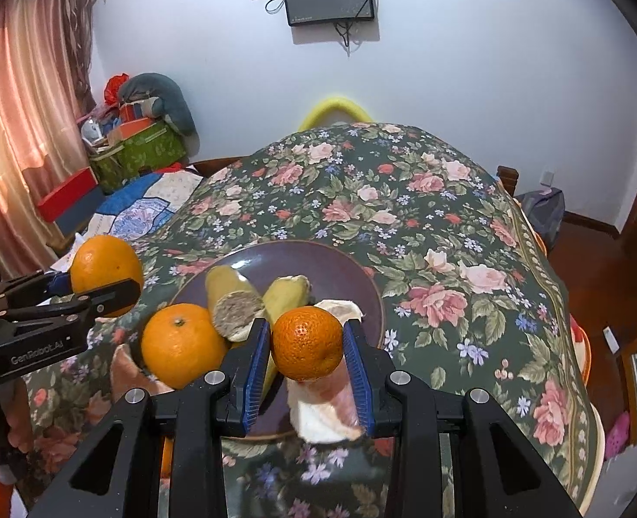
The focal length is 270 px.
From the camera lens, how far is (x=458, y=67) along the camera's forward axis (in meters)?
0.891

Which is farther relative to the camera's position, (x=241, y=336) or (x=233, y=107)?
(x=233, y=107)

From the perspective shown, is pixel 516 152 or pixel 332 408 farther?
pixel 516 152

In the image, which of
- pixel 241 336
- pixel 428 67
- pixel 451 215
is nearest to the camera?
pixel 241 336

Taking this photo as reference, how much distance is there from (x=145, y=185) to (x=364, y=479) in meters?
1.087

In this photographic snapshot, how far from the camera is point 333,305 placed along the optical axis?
0.206 meters

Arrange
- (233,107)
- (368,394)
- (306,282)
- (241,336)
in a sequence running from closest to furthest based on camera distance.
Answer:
(368,394) → (241,336) → (306,282) → (233,107)

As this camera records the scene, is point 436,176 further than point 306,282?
Yes

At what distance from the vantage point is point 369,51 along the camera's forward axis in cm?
95.8

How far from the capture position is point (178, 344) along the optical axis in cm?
15.2

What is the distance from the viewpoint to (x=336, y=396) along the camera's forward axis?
0.136 meters

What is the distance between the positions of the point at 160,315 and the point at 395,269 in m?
0.221

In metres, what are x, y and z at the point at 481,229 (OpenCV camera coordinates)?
(0.228, -0.041, 0.325)

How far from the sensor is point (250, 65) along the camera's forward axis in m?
1.103

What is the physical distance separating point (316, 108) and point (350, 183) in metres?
0.997

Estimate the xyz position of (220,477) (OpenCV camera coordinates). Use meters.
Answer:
(-0.022, 0.052, 0.045)

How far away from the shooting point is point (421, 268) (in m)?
0.271

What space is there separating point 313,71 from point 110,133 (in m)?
1.174

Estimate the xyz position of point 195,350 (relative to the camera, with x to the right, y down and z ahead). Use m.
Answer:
(-0.079, 0.059, 0.154)

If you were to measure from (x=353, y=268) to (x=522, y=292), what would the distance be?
0.613ft

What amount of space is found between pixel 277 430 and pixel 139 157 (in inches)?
60.99

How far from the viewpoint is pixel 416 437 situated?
0.170 ft

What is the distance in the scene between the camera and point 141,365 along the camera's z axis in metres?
0.182
